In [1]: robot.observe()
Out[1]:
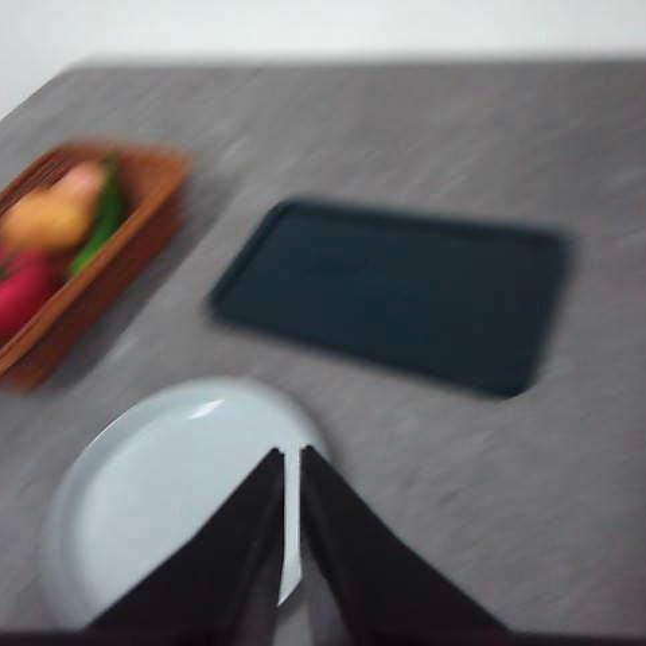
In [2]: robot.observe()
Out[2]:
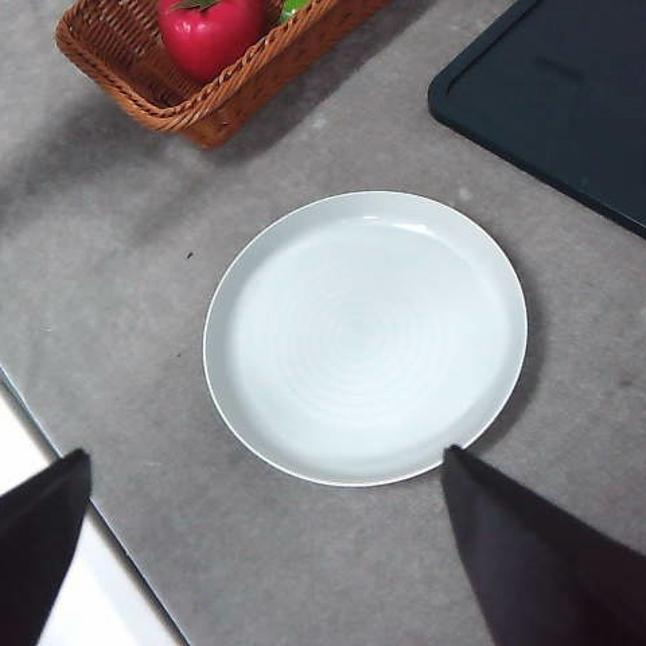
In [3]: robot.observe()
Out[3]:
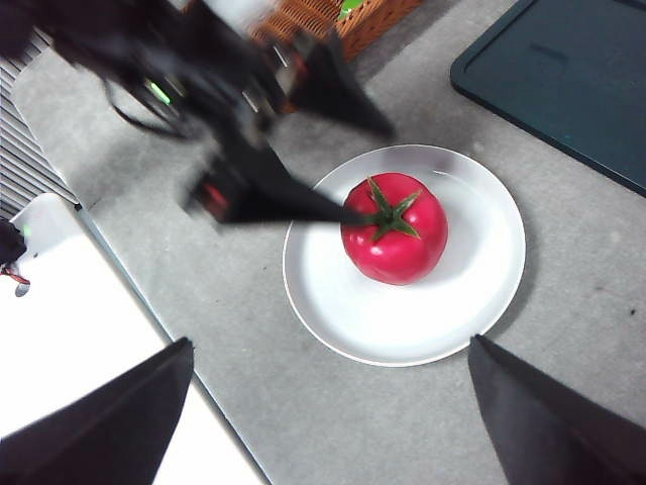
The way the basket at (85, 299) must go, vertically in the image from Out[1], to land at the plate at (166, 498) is down.
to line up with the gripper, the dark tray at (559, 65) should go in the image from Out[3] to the left.
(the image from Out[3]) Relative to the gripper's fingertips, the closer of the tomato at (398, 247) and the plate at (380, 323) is the tomato.
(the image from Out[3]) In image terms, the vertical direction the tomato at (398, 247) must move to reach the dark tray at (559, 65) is up.
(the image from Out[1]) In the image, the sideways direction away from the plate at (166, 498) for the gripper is right.
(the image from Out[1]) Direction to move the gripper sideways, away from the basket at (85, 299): right.
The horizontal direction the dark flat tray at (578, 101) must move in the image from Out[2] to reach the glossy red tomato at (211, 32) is left.
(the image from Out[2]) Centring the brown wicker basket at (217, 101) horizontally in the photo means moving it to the right.
